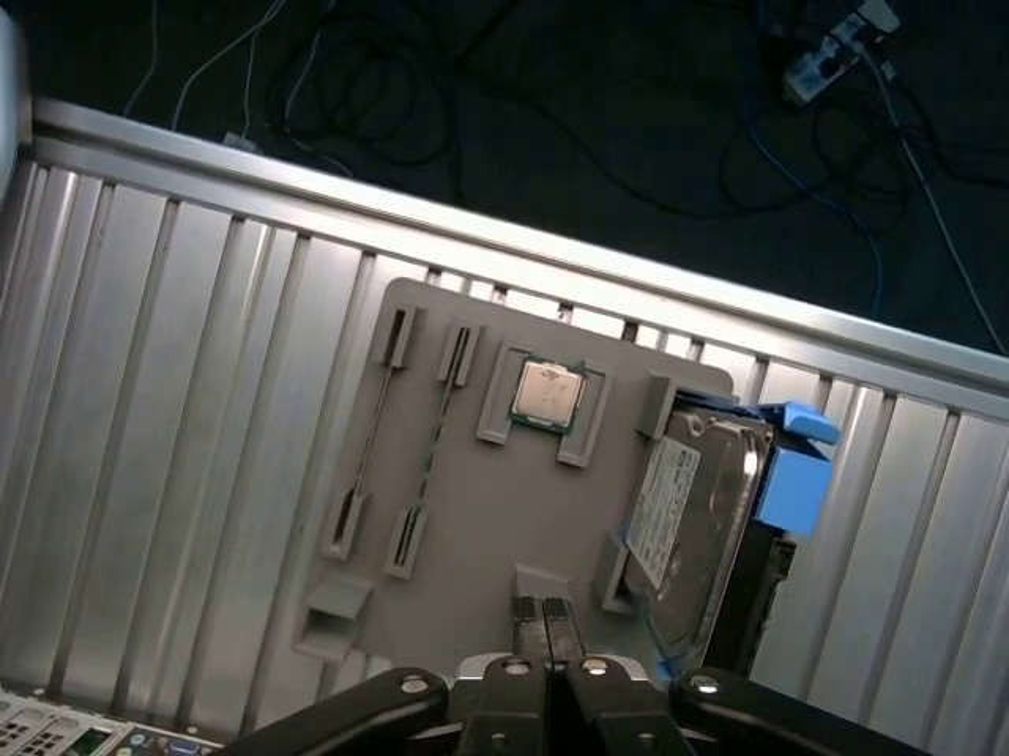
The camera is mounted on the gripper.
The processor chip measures 33 millimetres across.
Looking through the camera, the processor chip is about 345 millimetres away.
